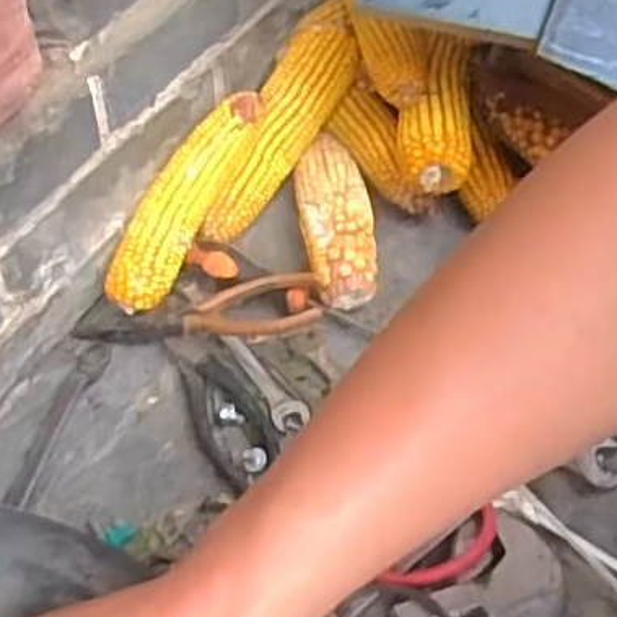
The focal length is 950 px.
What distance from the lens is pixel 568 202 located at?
30.5 cm

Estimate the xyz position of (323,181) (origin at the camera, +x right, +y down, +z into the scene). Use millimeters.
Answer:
(12, -100, 731)

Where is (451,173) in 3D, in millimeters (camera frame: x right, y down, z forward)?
(107, -102, 700)

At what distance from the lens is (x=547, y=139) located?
2.304 feet

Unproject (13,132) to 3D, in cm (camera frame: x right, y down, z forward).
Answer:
(-18.1, -10.9, 57.5)

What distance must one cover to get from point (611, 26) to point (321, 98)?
0.751 feet

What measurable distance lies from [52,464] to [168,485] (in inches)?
3.18

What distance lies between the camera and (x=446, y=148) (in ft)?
2.277

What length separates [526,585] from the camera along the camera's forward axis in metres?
0.561

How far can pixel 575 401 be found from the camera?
1.046ft

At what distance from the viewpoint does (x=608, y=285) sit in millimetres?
304

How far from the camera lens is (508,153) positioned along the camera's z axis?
725 millimetres

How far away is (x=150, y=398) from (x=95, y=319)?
0.275ft

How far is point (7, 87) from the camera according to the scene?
564 millimetres

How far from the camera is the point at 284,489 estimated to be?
328 millimetres
